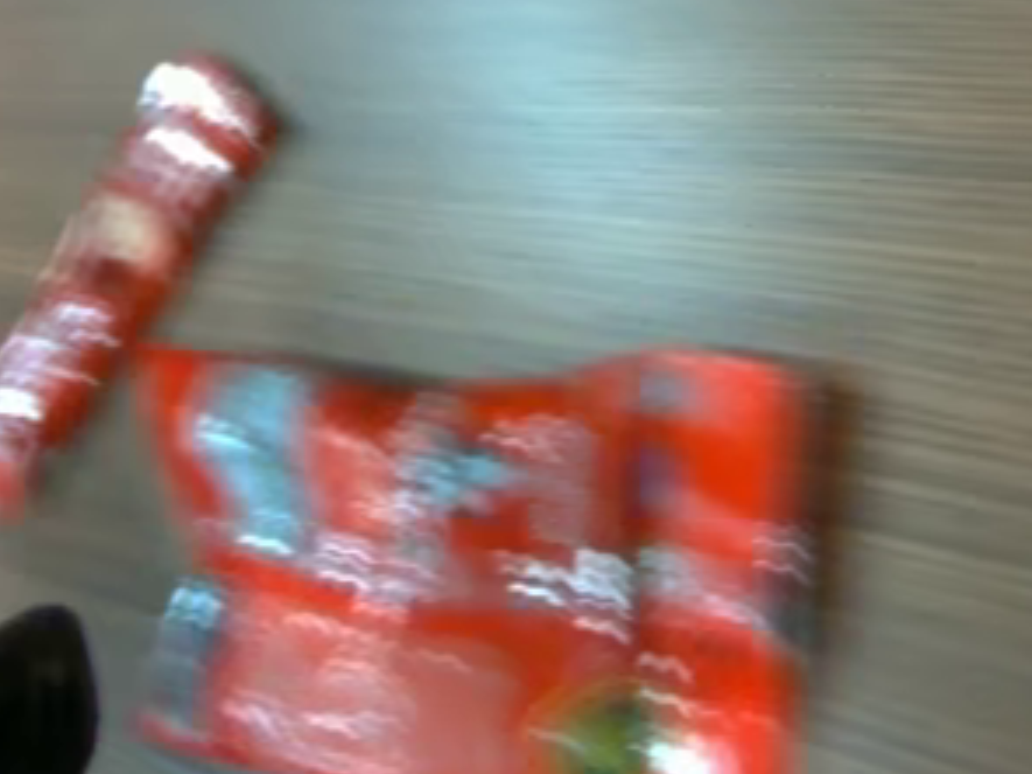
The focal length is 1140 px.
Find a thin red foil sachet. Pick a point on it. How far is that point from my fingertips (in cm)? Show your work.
Where the fingertips would meet: pixel (626, 667), depth ≈ 9.5 cm
Thin red foil sachet: pixel (201, 134), depth ≈ 29.2 cm
Forward = object depth − fingertip depth = 29.2 − 9.5 = 19.7 cm
Right of the fingertips ≈ -11.0 cm
Down from the fingertips ≈ -6.4 cm
Distance = √(forward² + right² + down²) = √(19.7² + (-11.0)² + (-6.4)²) = 23.5 cm
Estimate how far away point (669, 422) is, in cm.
21.7
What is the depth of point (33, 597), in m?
0.338
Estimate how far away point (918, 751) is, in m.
0.210
